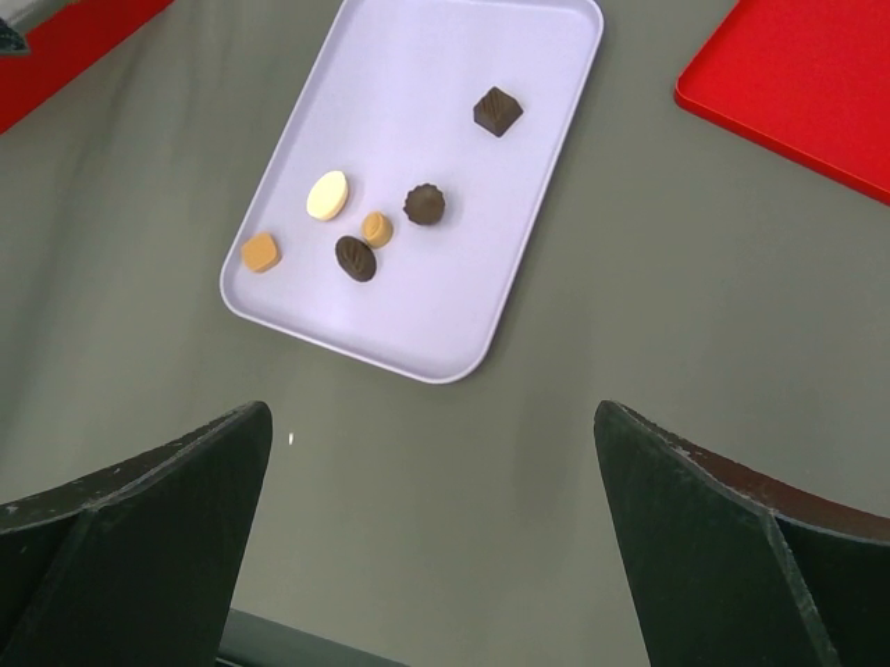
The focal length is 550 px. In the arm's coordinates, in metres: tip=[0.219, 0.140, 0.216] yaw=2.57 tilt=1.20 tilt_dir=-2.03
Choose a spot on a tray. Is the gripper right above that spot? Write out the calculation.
Tray: pixel (417, 334)
Spot straight below the gripper: (526, 467)
Error right in the image ≈ -0.071 m
Error up in the image ≈ 0.090 m
Image right, in the arm's axes = (cos(yaw), sin(yaw)) = (cos(2.57), sin(2.57)) = (-0.841, 0.541)
Image up, in the arm's axes = (-sin(yaw), cos(yaw)) = (-0.541, -0.841)
Move = error right × image right + error up × image up = -0.071 × (-0.841, 0.541) + 0.090 × (-0.541, -0.841) = (0.011, -0.114) m
Target = tip + move = (0.219, 0.140) + (0.011, -0.114) = (0.230, 0.026) m
Distance to move = √(0.011² + (-0.114)²) = 0.115 m
Lined up (within 0.02 m)? 0.115 ≥ 0.02, so no
